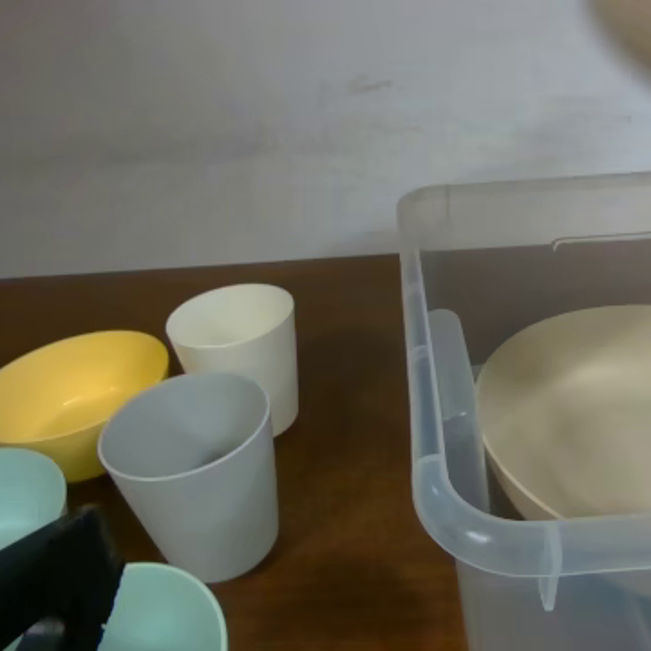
If the gripper's lateral error is its position minus the cup's, with rightward positive in the camera view, is that error negative or positive?
A) positive B) negative
A)
Suppose a check flags an error unless the cup sits right of the gripper from the camera's view. Would the check pass?
A) yes B) no
B)
